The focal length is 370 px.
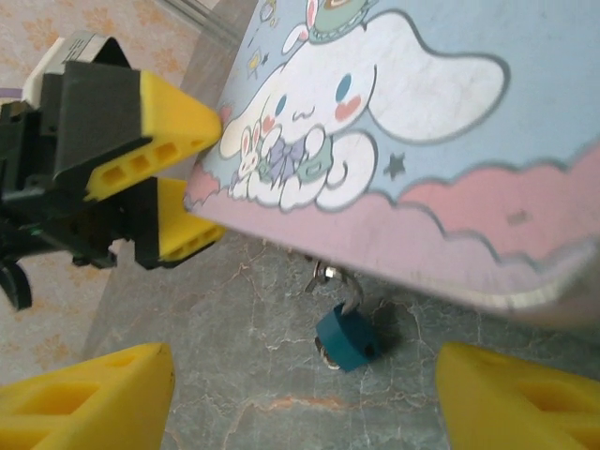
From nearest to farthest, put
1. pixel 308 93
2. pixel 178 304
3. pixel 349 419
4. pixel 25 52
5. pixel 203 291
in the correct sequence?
pixel 308 93 → pixel 349 419 → pixel 203 291 → pixel 178 304 → pixel 25 52

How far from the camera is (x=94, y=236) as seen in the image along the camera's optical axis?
7.57 inches

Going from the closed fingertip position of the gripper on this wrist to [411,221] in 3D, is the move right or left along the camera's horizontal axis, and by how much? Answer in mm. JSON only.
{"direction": "right", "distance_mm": 20}

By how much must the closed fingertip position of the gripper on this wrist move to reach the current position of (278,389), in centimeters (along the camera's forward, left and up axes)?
(10.0, 1.4, -5.4)

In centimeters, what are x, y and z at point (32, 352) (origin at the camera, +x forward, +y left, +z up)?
(59.8, 44.7, -21.6)

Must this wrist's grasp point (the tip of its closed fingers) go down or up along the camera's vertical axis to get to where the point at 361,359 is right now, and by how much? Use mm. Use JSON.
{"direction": "down", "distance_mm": 19}

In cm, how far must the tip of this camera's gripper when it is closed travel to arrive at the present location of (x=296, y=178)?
4.9

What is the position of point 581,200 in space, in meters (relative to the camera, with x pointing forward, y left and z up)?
(0.047, -0.036, 0.003)

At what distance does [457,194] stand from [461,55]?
29mm

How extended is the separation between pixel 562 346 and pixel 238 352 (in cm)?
18.1

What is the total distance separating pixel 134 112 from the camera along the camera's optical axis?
14.7cm

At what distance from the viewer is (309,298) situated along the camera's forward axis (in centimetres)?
19.9

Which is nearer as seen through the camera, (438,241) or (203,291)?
(438,241)

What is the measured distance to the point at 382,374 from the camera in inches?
5.84

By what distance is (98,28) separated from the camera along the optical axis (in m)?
0.653

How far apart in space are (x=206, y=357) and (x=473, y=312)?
200mm

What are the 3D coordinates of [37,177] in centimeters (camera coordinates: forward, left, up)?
(14.0, 10.3, 1.7)

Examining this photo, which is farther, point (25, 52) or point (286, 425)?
point (25, 52)

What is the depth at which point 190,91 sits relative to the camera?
1.956 ft

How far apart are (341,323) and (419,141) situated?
0.092m

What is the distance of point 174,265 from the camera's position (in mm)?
245

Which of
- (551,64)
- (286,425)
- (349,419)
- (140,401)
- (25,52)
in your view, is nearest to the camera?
(551,64)

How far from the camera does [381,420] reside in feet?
0.465

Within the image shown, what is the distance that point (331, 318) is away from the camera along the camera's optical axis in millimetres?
150

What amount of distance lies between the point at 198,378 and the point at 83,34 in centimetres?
23.4

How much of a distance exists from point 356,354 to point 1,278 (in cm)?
17.6
